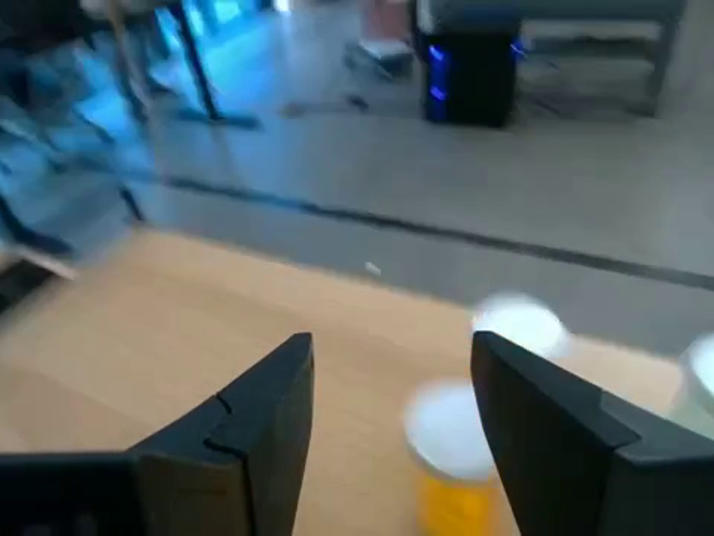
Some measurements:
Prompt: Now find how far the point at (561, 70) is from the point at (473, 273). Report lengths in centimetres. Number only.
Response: 185

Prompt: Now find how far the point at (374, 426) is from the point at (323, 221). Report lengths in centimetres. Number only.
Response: 190

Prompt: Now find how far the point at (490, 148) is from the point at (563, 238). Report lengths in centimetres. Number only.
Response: 76

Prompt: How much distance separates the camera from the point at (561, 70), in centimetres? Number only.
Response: 287

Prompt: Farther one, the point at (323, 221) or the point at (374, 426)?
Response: point at (323, 221)

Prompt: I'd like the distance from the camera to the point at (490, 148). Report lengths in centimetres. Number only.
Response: 238

